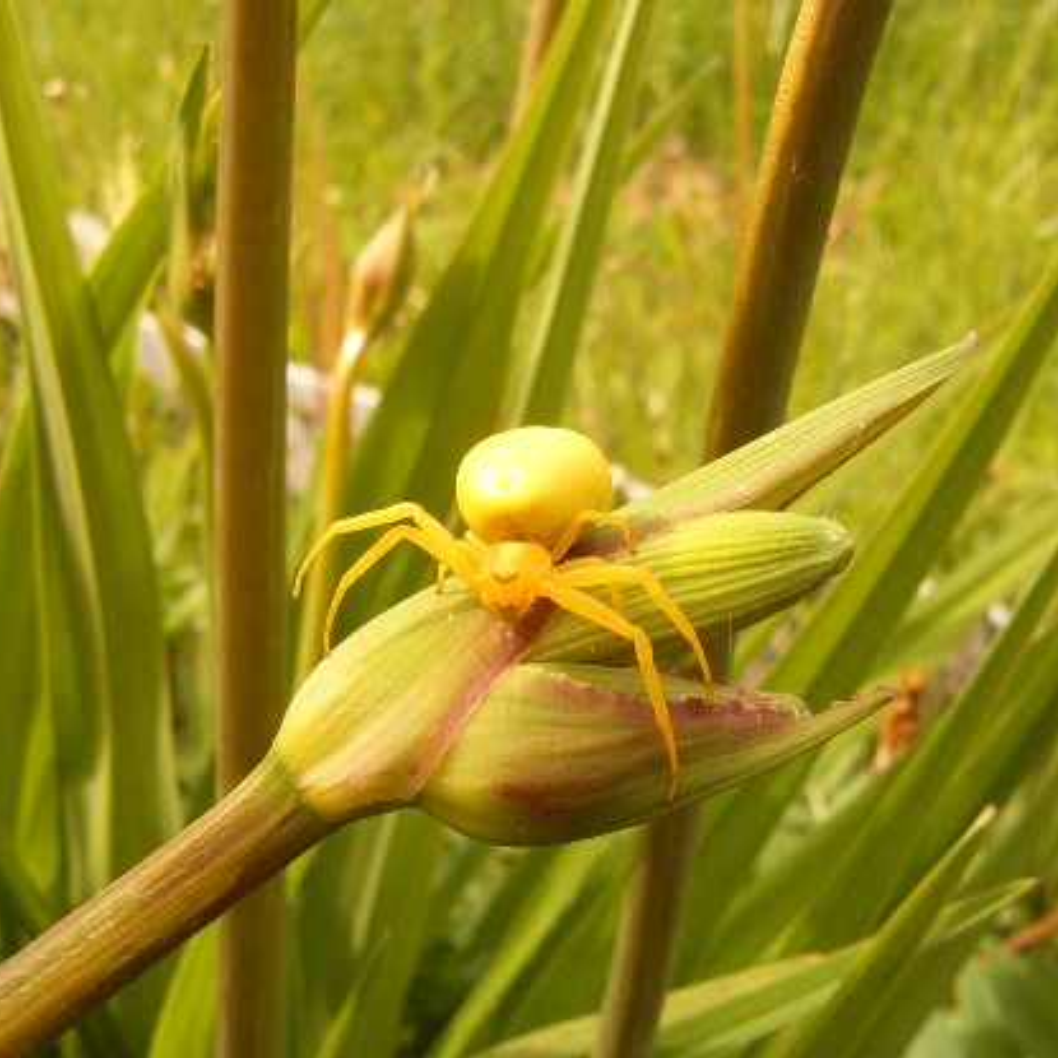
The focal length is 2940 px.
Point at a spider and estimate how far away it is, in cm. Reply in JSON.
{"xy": [529, 544], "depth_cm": 14.7}
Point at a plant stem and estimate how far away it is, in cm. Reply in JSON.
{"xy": [330, 493], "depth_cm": 24.5}
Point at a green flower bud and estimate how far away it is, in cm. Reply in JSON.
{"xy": [557, 697], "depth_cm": 13.9}
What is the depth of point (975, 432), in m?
0.239
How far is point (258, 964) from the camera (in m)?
0.179
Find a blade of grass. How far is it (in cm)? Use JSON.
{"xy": [936, 495], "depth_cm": 24.0}
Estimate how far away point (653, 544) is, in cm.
14.3
